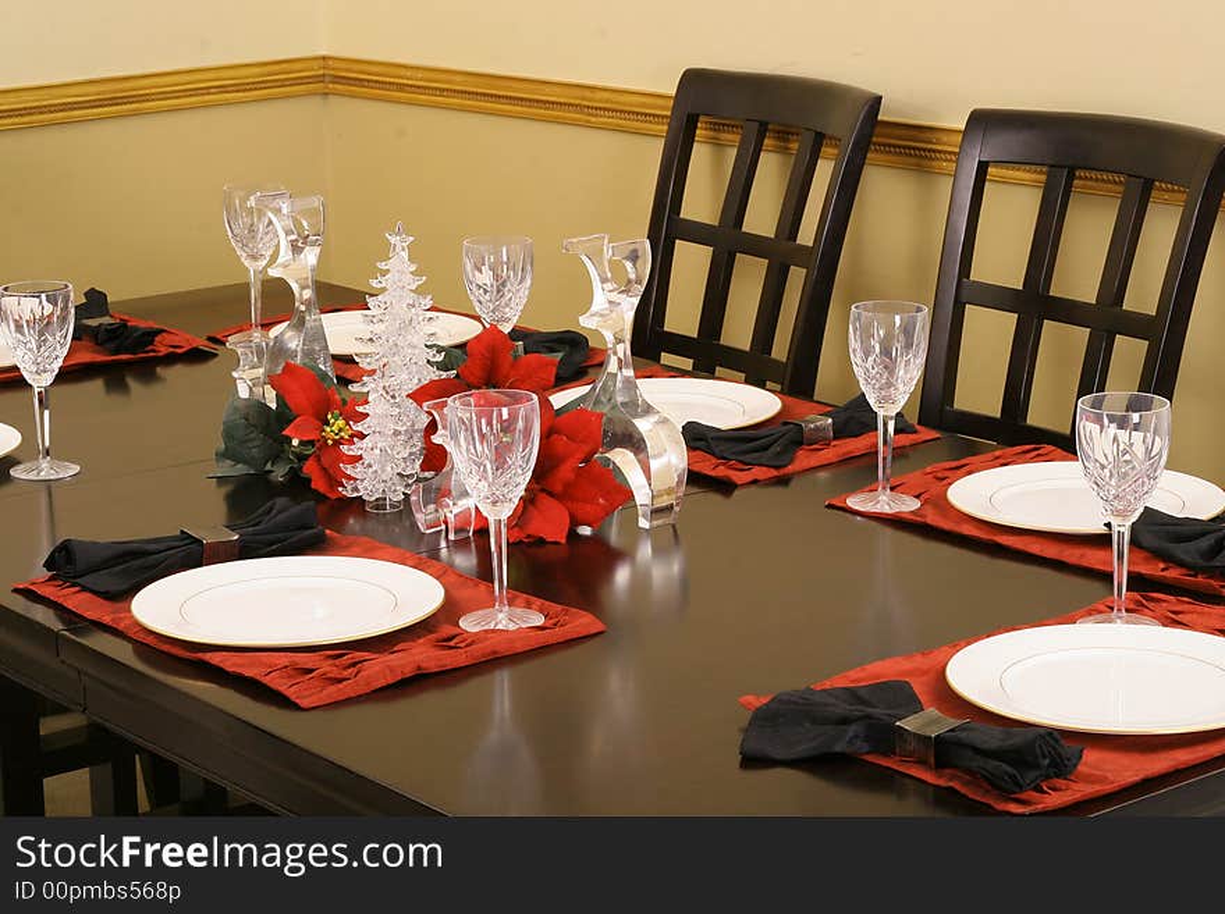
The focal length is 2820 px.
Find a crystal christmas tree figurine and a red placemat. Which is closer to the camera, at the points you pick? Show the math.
Crystal christmas tree figurine: pixel (391, 383), depth ≈ 271.1 cm
Red placemat: pixel (365, 654), depth ≈ 230.4 cm
Compare the depths: 230.4 < 271.1
Closer: red placemat
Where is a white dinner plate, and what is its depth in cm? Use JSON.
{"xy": [288, 600], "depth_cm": 243.4}
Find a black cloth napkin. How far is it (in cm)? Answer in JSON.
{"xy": [877, 735], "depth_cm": 212.1}
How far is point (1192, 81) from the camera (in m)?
3.493
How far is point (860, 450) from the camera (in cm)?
291.6
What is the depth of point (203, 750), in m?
2.255
